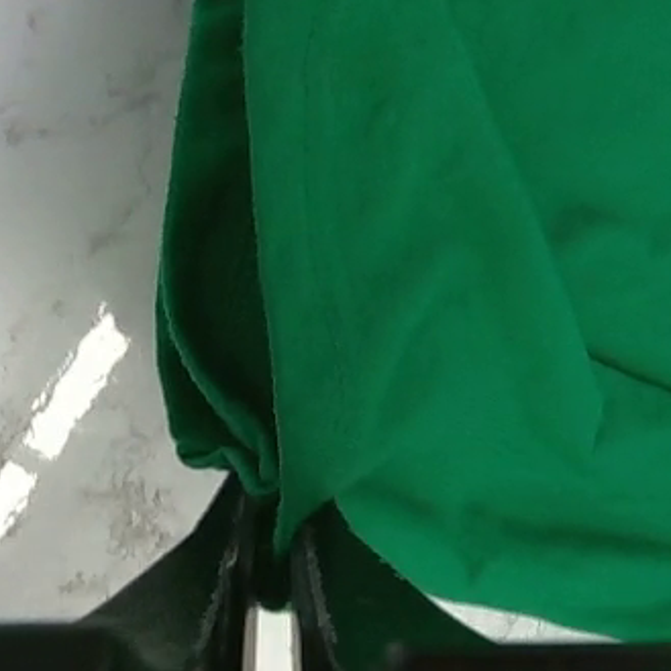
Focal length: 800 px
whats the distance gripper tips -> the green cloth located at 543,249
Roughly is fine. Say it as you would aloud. Thirteen centimetres
